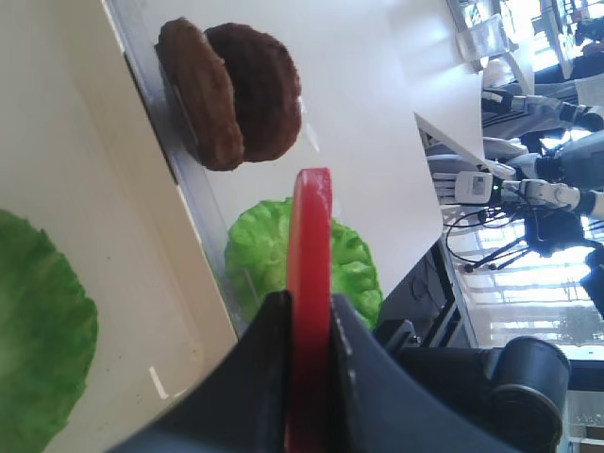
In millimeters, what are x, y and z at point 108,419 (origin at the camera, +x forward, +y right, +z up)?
(249, -104, -114)

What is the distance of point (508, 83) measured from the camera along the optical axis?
7.474 feet

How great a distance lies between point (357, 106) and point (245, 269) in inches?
11.11

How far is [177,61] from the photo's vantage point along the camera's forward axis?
0.259 m

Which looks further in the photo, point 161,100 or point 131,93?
point 161,100

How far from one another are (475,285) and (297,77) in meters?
3.267

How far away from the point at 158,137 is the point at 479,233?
3.074m

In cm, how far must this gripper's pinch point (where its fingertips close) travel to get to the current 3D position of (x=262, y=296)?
21.5

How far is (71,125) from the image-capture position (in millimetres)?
255

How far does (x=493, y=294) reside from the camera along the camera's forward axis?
3.214 m

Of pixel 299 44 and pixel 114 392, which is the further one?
pixel 299 44

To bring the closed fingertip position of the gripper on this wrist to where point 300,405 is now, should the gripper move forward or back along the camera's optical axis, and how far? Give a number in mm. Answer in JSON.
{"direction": "back", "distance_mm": 29}

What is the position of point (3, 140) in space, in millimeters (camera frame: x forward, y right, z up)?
(228, -146, 32)

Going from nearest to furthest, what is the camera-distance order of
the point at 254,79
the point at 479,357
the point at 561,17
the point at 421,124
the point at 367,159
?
the point at 254,79 < the point at 479,357 < the point at 367,159 < the point at 421,124 < the point at 561,17

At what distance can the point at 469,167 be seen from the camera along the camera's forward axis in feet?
4.368

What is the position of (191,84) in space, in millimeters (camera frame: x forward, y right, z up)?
(255, -62, 67)

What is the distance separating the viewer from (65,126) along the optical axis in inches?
9.93

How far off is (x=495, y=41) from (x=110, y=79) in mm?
1179

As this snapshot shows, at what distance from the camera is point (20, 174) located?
23.2 cm

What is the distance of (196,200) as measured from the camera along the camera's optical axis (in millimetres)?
296

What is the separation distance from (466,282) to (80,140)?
3.135 metres

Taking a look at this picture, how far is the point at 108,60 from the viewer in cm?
26.4

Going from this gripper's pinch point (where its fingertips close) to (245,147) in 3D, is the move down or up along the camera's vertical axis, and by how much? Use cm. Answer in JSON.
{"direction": "up", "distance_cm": 6.3}

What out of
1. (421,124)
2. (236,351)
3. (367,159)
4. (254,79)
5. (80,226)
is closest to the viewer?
(236,351)

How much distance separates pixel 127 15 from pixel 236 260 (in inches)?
6.73

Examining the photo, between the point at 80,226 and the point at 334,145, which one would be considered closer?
the point at 80,226

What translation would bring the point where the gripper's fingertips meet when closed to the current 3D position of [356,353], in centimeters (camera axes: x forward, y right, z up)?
(-3.5, 0.9, 0.0)
